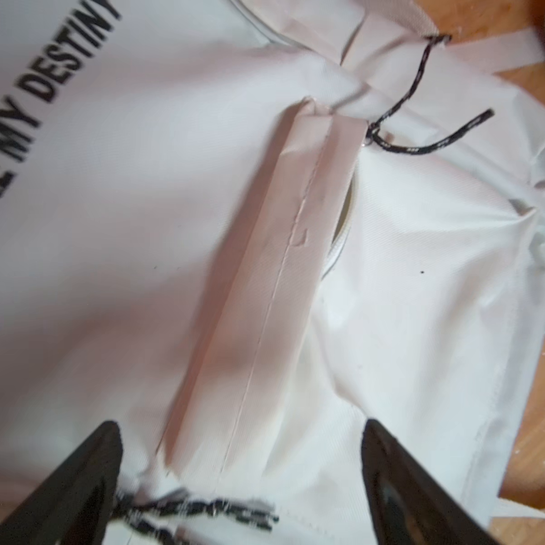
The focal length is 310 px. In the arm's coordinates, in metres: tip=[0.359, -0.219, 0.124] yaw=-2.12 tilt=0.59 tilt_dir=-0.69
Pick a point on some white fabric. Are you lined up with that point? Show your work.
White fabric: pixel (94, 307)
Going straight down, the gripper lands at: (226, 395)
Gap right in the image ~ -0.064 m
Gap up in the image ~ 0.037 m
Image right, in the arm's axes = (cos(yaw), sin(yaw)) = (cos(-2.12), sin(-2.12)) = (-0.522, -0.853)
Image up, in the arm's axes = (-sin(yaw), cos(yaw)) = (0.853, -0.522)
Move = gap right * image right + gap up * image up = -0.064 * (-0.522, -0.853) + 0.037 * (0.853, -0.522) = (0.065, 0.035) m
Target = tip + move = (0.359, -0.219) + (0.065, 0.035) = (0.424, -0.184) m
Distance to move = sqrt(0.065**2 + 0.035**2) = 0.074 m
Lined up (within 0.02 m)? 0.074 >= 0.02, so no
